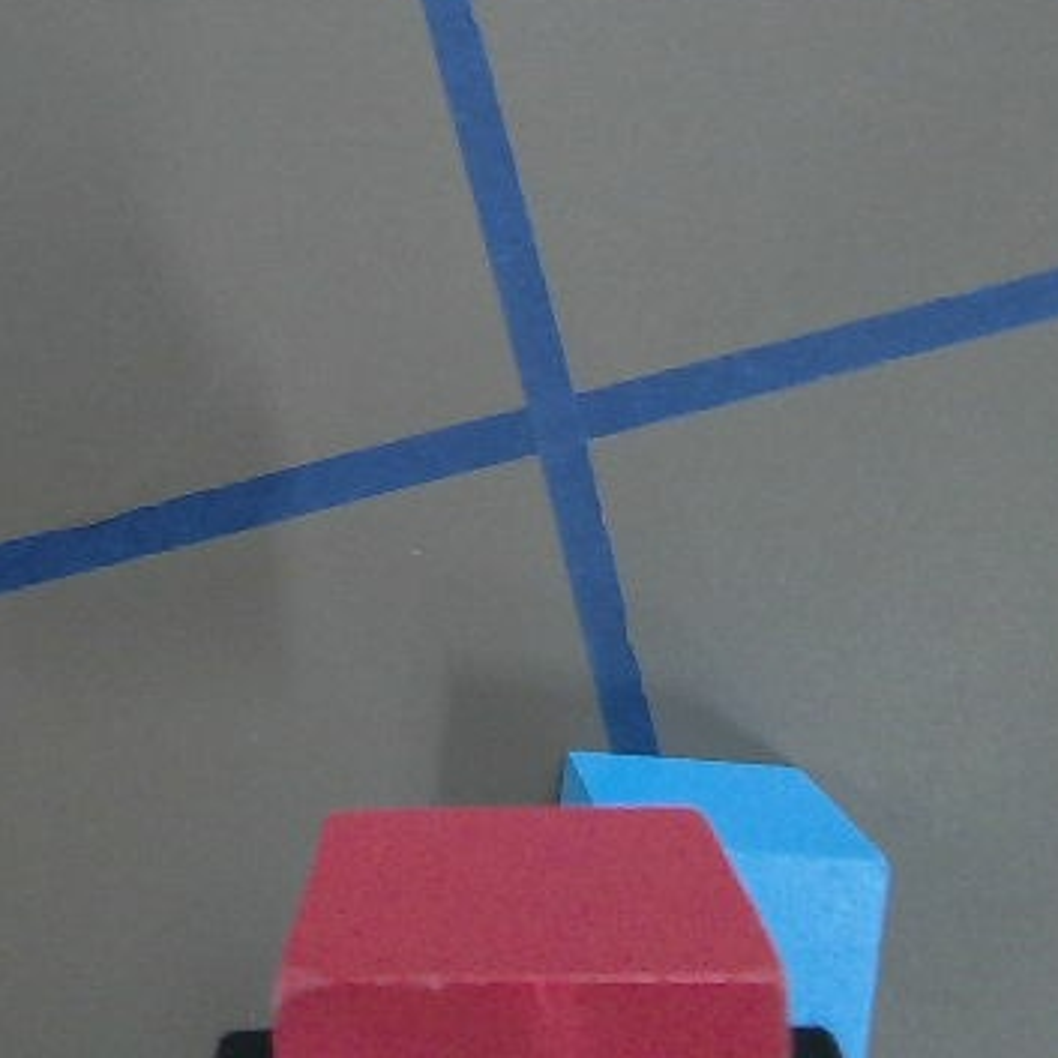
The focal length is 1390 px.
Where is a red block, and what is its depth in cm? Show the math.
Location: (463, 930)
Edge pixels: (292, 932), (765, 932)
Apparent size = 765 - 292 = 473 px
Real size ~ 4.8 cm
Distance = focal length * real size / apparent size = 1390 * 4.8 / 473 = 14.1 cm
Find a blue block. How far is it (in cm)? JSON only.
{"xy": [816, 876], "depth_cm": 23.8}
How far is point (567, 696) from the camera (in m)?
0.288
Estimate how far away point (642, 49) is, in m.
0.282
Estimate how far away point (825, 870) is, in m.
0.239
